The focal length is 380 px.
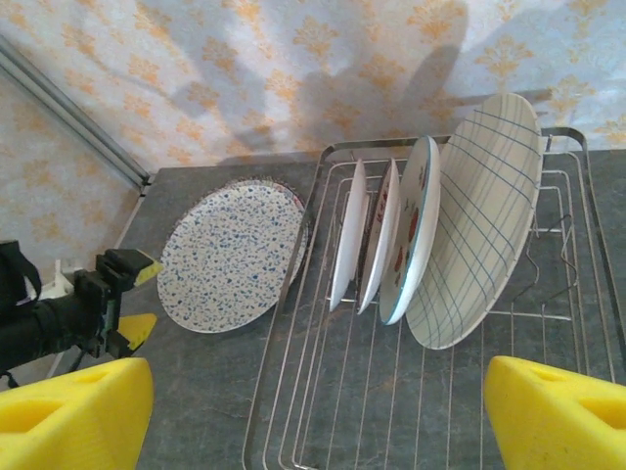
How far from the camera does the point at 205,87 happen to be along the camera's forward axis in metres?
0.583

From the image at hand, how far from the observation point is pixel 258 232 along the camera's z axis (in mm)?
596

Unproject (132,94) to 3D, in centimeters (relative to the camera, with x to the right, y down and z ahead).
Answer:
(-30.8, -22.9, 63.3)

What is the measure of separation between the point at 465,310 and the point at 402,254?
140 mm

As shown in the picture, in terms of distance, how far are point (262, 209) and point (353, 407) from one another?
1.065 ft

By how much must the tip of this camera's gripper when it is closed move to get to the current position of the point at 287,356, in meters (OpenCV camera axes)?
(-0.040, 0.129, 0.407)

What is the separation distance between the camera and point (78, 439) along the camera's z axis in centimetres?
6.7

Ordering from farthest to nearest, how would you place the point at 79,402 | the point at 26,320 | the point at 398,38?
the point at 398,38 → the point at 26,320 → the point at 79,402

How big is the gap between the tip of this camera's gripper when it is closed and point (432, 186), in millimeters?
260

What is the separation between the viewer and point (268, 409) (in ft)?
1.565

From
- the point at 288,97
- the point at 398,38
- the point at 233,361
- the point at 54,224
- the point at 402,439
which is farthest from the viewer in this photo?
the point at 54,224

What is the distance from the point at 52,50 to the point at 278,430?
2.127ft

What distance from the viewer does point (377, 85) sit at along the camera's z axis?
0.508 metres

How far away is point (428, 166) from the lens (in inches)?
12.97

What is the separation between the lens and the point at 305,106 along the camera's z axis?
22.42 inches

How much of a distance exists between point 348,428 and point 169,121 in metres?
0.567

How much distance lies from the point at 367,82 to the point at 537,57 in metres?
0.199

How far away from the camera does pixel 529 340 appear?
0.421 meters

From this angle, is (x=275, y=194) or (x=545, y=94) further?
(x=275, y=194)

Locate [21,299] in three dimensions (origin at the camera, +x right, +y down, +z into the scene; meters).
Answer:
(-0.292, 0.066, 0.373)

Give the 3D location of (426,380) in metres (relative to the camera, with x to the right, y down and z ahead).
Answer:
(0.125, 0.169, 0.434)

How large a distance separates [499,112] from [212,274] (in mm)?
439

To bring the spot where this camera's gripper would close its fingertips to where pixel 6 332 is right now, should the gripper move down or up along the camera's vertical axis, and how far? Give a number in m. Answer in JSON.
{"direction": "down", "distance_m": 0.058}

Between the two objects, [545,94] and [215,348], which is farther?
[215,348]

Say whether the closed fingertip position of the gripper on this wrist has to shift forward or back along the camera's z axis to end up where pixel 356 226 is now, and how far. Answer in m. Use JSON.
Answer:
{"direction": "forward", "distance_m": 0.286}

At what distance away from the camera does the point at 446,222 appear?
1.349 feet
